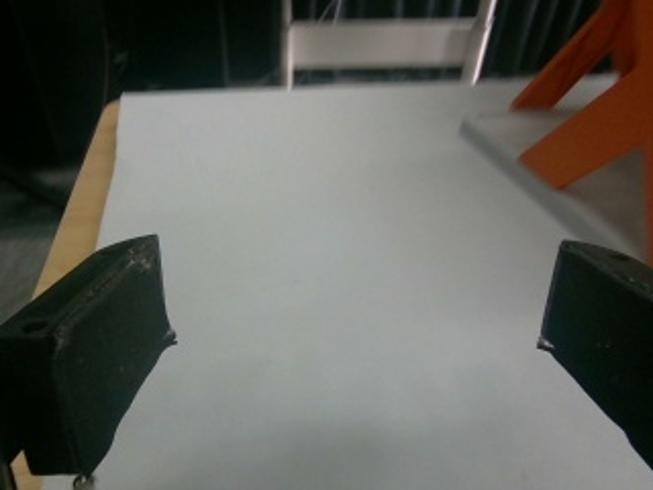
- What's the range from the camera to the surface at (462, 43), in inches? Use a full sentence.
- The surface at (462, 43) has a depth from the camera of 64.2 inches.
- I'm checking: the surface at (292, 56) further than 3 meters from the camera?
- Nope
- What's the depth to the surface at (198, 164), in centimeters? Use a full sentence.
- Along the camera's viewing axis, the surface at (198, 164) is 28.8 centimeters out.
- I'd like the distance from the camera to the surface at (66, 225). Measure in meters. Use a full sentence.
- Relative to the camera, the surface at (66, 225) sits at a depth of 0.266 meters.
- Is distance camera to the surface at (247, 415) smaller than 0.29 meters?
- Yep
